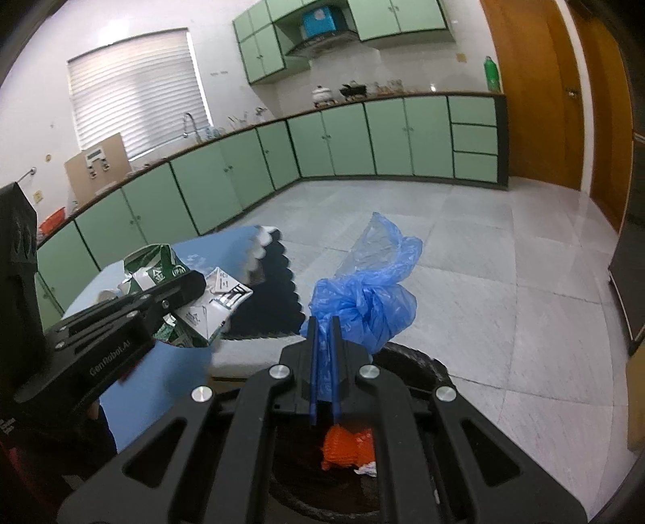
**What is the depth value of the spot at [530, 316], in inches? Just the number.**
25

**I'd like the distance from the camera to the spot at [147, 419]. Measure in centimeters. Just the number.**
16

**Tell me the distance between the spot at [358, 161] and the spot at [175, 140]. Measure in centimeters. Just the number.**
179

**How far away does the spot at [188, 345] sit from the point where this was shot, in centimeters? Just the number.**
15

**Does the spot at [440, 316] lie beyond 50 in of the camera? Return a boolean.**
False

